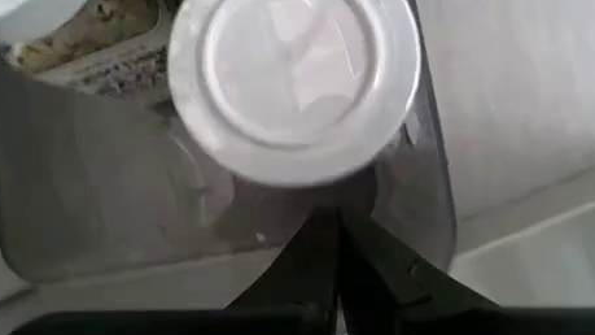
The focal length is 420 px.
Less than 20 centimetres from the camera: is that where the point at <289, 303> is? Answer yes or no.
yes
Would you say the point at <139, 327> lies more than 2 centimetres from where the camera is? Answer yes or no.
yes
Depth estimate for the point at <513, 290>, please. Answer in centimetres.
The point at <513, 290> sits about 17.4 centimetres away.
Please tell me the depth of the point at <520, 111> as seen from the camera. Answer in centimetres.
17.6 centimetres.
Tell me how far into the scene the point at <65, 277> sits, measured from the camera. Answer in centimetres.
Roughly 19.5 centimetres.
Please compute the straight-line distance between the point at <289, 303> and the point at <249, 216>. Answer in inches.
Roughly 5.0 inches in a straight line.
